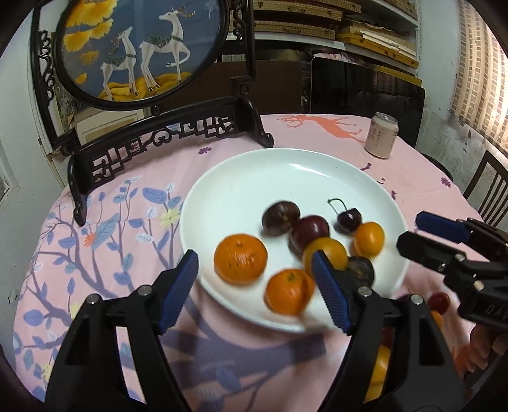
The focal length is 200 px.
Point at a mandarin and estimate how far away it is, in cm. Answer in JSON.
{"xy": [240, 262], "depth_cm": 14.7}
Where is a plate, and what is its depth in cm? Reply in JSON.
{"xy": [241, 165], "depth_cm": 27.1}
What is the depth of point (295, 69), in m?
0.876
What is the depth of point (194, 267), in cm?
10.8
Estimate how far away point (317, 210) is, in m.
0.238
